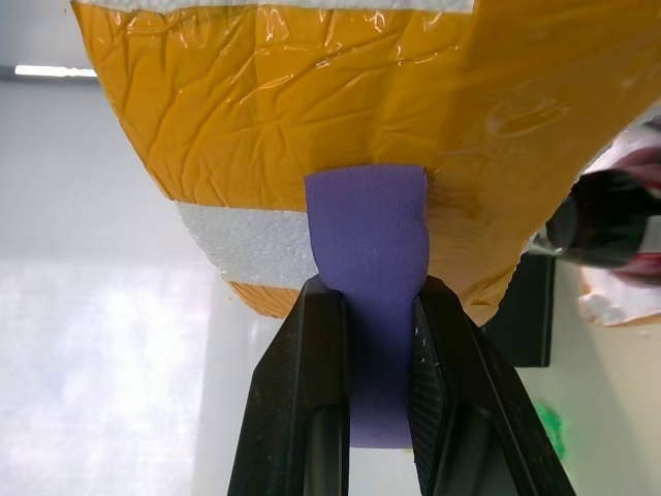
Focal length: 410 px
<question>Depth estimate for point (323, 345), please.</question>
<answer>0.067 m.</answer>
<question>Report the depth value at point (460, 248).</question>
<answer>0.099 m.</answer>
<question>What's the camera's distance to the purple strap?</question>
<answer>0.078 m.</answer>
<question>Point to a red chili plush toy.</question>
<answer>I'd need a view that shows the red chili plush toy, and this one doesn't.</answer>
